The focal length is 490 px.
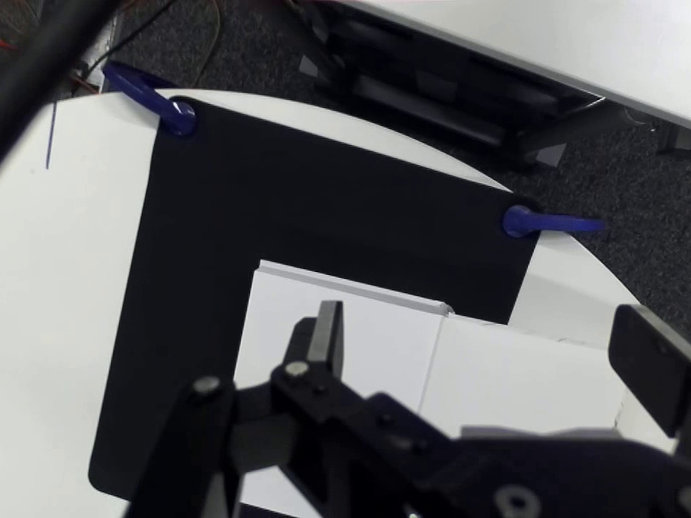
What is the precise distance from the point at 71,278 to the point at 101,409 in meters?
0.146

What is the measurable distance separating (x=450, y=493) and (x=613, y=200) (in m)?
1.248

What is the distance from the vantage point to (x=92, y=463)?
566mm

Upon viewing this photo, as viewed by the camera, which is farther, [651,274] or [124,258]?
[651,274]

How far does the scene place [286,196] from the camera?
0.478 m

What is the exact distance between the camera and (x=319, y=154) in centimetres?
46.7

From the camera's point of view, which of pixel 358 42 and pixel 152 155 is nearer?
pixel 152 155

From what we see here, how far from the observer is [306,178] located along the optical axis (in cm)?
47.2

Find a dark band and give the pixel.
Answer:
(8, 118)

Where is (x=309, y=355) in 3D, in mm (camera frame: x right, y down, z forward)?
(-9, 24, 124)

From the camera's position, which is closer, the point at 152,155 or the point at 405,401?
the point at 405,401

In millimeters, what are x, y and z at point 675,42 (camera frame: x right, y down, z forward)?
(273, -179, 389)

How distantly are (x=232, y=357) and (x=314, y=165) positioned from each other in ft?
0.699

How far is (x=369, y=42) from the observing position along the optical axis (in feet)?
3.552

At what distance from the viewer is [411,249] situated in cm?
46.7

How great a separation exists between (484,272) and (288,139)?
0.223 m

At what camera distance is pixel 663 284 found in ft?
3.770

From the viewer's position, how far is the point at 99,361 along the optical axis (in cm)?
54.3
